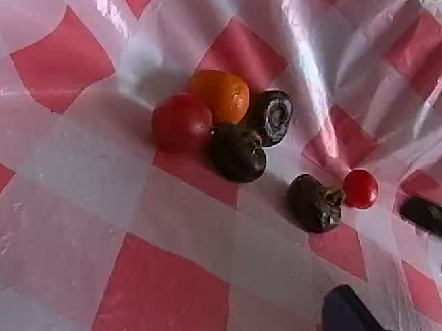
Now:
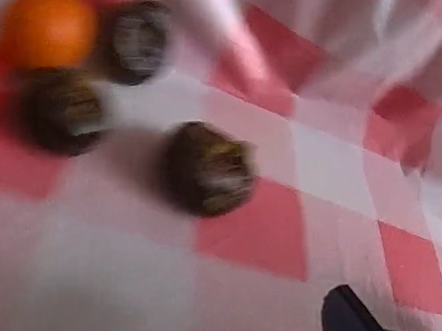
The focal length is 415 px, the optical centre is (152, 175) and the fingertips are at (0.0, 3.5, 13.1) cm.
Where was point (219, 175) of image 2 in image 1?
[329, 206]
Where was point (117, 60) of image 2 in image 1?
[264, 127]
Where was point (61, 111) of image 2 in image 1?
[250, 151]
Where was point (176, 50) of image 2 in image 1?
[288, 128]
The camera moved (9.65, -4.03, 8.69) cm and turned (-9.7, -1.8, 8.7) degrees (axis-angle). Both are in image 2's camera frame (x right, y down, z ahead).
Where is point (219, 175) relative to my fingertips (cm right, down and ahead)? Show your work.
Same point in image 1: (329, 206)
Lens distortion: too large to triangulate
Depth by eye ~ 16.6 cm
Right of the camera = (x - centre x) * depth / focal length = (219 - 152) * 16.6 / 415 = 2.7 cm
Down from the camera = (y - centre y) * depth / focal length = (175 - 175) * 16.6 / 415 = 0.0 cm
Offset = (right, down, depth) - fingertips = (2.7, 0.0, 16.6) - (0.0, 3.5, 13.1) = (2.7, -3.5, 3.5) cm
Is that point where the fingertips would close? no
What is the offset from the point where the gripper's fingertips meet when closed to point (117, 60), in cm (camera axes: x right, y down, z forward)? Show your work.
Same point in image 1: (264, 127)
Lens distortion: small
With the camera's turn undone = (264, 127) rotated by (9.7, 1.8, -8.7) degrees = (268, 35)
Disparity in x = 268 - 117 = 151 px
Pixels from centre = 268 - 152 = 116 px
Depth = (focal length * move right - pixels from centre * move ahead) / disparity = (415 * 9.65 - 116 * 8.69) / 151 = (4004.75 - 1008.04) / 151 = 2996.71 / 151 = 19.8 cm
Right of the camera = (x - centre x) * depth / focal length = (117 - 152) * 19.8 / 415 = -1.7 cm
Down from the camera = (y - centre y) * depth / focal length = (60 - 175) * 19.8 / 415 = -5.5 cm
Offset = (right, down, depth) - fingertips = (-1.7, -5.5, 19.8) - (0.0, 3.5, 13.1) = (-1.7, -9.0, 6.7) cm
Is that point where the fingertips would close? no
